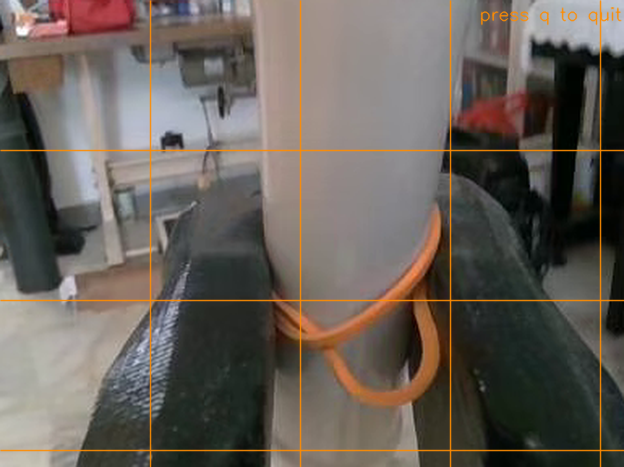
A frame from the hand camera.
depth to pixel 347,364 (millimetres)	80
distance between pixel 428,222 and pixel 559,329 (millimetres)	18
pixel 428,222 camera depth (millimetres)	75
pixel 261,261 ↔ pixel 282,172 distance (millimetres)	12
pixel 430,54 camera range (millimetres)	63
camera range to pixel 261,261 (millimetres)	76
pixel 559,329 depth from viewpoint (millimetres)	66
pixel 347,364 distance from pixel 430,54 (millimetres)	38
